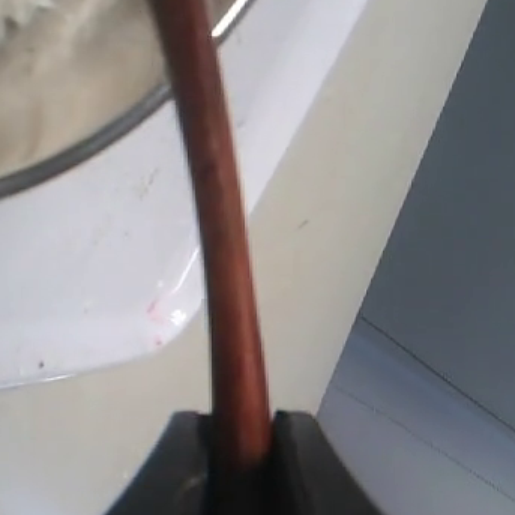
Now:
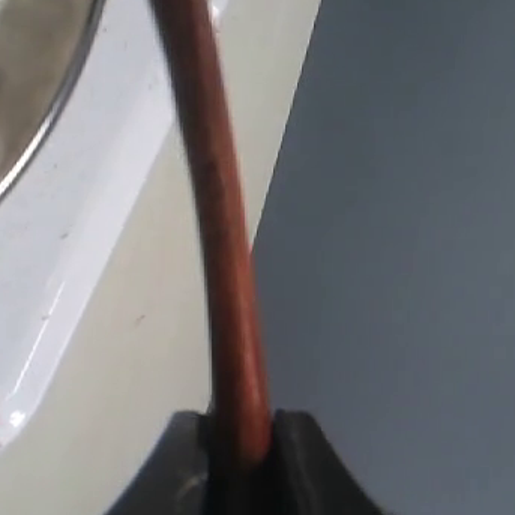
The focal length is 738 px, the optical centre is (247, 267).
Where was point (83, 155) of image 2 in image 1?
[271, 28]
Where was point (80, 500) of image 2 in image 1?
hidden
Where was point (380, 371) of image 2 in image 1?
out of view
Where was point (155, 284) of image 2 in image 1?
[324, 187]
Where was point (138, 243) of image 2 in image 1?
[314, 139]
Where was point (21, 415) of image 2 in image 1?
[182, 314]
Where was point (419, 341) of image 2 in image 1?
out of view
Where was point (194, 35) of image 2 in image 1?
moved
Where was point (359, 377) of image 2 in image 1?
out of view
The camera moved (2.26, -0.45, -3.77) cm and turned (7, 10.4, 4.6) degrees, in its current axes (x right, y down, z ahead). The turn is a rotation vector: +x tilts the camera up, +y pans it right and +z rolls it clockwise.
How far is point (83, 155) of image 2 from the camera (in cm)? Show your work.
Same point in image 1: (271, 28)
Lens distortion: small
Corrected for the turn = (271, 28) rotated by (-7, -10.4, -4.6) degrees = (122, 126)
Disparity in x = 122 - 83 = 39 px
Pixels from centre = 122 - 247 = -125 px
Depth = (focal length * move right - pixels from centre * move ahead) / disparity = (738 * 2.26 - (-125) * (-3.77)) / 39 = (1667.88 - 471.25) / 39 = 1196.63 / 39 = 30.7 cm
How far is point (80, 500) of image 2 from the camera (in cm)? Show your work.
Same point in image 1: hidden, so can't triangulate
Depth by eye ~ 50.0 cm
